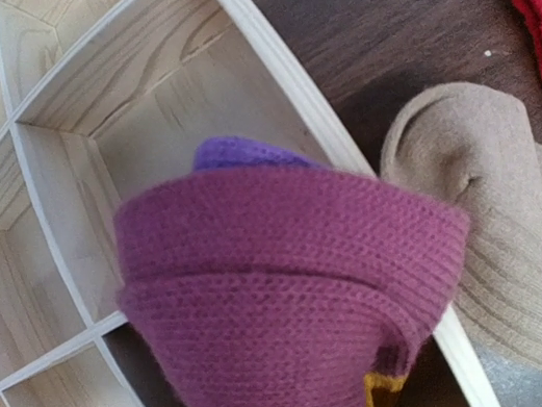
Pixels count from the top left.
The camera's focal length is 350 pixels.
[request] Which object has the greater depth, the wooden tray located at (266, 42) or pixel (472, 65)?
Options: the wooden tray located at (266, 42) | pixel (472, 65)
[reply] pixel (472, 65)
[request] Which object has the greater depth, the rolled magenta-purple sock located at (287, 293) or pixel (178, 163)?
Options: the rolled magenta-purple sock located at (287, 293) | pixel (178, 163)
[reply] pixel (178, 163)
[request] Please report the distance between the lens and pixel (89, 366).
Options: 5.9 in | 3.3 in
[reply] 5.9 in
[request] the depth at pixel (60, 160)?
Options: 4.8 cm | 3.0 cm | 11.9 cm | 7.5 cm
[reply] 11.9 cm
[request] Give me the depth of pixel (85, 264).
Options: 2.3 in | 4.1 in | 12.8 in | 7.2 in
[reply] 4.1 in
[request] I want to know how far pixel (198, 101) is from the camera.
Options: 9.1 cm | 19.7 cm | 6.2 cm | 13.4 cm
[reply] 13.4 cm
